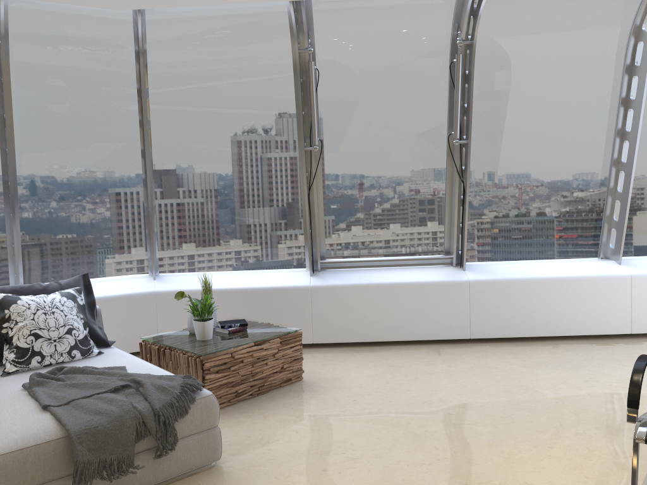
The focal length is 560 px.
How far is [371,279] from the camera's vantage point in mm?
5546

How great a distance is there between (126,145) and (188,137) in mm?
607

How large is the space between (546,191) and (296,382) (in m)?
3.17

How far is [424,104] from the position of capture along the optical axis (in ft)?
17.6

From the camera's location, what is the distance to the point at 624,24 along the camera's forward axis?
198 inches

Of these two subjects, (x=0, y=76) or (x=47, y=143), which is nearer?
(x=0, y=76)

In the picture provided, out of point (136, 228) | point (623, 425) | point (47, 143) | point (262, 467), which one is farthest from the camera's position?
point (136, 228)

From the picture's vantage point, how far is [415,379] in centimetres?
448

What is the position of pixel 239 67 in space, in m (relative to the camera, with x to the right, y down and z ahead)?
(-0.79, -1.65, 5.29)

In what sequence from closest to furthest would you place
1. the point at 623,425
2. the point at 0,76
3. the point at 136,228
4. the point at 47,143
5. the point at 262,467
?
the point at 262,467, the point at 623,425, the point at 0,76, the point at 47,143, the point at 136,228

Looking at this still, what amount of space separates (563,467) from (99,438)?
2341mm

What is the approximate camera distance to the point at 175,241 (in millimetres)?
5931

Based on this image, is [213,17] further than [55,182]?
No

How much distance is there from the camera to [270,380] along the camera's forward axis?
14.1ft

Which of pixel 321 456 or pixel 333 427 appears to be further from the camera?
pixel 333 427

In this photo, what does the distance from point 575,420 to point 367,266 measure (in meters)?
2.67

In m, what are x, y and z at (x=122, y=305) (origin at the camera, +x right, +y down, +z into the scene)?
(-1.93, 0.61, 5.40)

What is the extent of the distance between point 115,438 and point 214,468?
0.66m

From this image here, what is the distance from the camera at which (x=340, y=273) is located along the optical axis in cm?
572

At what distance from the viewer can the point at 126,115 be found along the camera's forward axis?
5391 millimetres

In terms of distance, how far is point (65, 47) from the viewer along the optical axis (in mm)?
4909

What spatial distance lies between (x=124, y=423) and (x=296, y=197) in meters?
3.38

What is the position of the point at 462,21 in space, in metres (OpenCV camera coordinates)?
(1.21, -1.91, 4.85)
